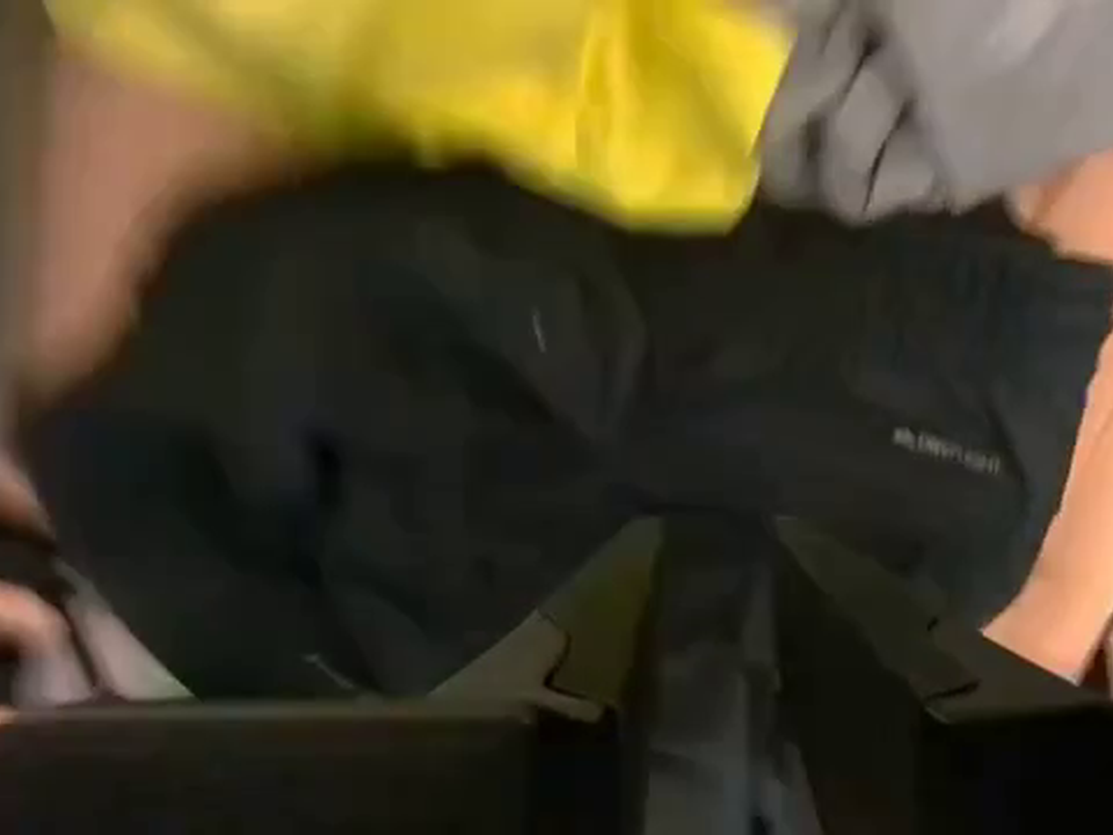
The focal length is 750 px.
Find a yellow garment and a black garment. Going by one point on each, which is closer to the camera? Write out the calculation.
Yellow garment: at (606, 93), depth ≈ 23.4 cm
Black garment: at (434, 374), depth ≈ 25.9 cm
Compare the depths: 23.4 < 25.9
Answer: yellow garment
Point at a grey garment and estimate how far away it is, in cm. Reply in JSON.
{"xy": [951, 96], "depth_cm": 23.0}
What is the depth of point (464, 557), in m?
0.280
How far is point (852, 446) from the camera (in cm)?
28.4
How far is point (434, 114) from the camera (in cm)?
23.8
